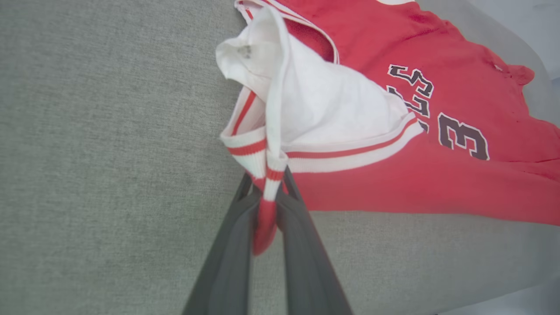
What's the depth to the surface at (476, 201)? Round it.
Approx. 21 centimeters
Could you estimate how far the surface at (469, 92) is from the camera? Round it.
Approx. 26 centimeters
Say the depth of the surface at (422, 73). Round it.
Approx. 24 centimeters
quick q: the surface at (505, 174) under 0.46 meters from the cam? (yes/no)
Yes
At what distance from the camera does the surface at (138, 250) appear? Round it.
Approx. 13 centimeters
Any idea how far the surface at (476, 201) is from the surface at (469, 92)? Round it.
Approx. 14 centimeters
